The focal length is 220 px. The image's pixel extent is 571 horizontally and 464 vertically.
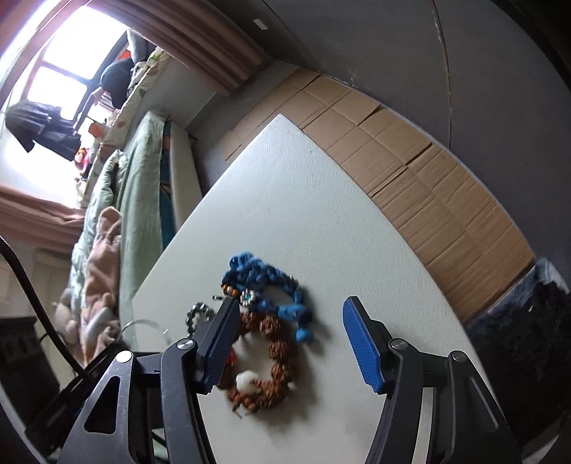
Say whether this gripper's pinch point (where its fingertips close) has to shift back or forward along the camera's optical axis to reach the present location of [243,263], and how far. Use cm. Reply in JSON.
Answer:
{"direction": "forward", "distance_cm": 4.7}

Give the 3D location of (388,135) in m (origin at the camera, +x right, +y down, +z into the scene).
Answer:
(0.317, -0.353, 0.591)

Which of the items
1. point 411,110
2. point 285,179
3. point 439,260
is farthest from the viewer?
point 411,110

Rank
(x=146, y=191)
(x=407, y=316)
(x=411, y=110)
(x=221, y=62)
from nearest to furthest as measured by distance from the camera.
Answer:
(x=407, y=316) → (x=411, y=110) → (x=146, y=191) → (x=221, y=62)

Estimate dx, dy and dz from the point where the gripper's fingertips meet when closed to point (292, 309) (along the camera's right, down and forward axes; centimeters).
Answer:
(0.2, 0.6, 1.6)

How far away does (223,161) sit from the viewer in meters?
1.079

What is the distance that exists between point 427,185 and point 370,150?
0.714ft

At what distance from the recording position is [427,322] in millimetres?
101

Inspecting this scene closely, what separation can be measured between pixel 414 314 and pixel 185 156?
4.035 feet

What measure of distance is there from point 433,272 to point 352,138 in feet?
1.638

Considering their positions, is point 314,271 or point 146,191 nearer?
point 314,271

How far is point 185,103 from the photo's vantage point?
1213 mm

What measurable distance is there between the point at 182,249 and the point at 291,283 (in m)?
0.184

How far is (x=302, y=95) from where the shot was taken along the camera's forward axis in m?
0.867

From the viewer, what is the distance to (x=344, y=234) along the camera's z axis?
14.5 cm

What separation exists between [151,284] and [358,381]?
13.17 inches

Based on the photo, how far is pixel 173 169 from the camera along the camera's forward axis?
847 mm

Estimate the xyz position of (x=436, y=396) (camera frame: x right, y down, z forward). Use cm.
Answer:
(5.8, 5.9, 5.6)

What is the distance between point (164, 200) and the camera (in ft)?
2.241

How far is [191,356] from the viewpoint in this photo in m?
0.070

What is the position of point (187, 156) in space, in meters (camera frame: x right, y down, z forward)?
(-0.555, -0.489, 1.049)

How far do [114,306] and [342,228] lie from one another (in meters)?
0.580

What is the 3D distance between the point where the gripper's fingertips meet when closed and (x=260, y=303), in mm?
37

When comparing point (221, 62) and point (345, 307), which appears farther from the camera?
point (221, 62)

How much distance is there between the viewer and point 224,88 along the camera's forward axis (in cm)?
114.2

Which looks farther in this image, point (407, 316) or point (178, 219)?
point (178, 219)

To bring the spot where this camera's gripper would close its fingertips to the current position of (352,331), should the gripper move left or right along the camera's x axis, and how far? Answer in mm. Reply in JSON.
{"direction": "right", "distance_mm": 30}
